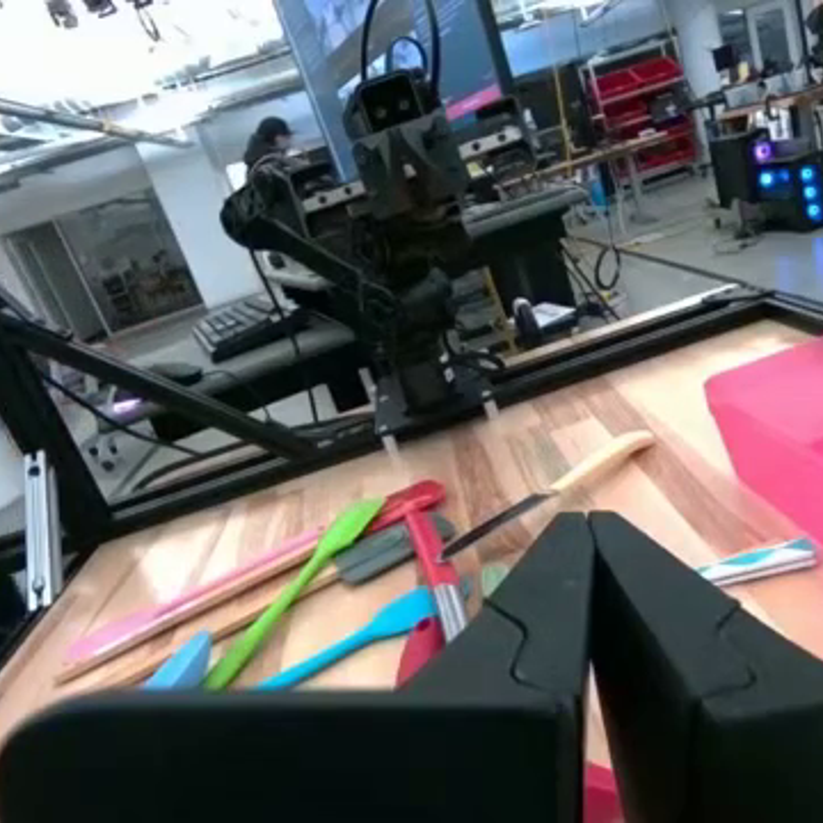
whats the distance to the blue spatula seen at <405, 613> from the gripper fingers
Answer:
0.363 m
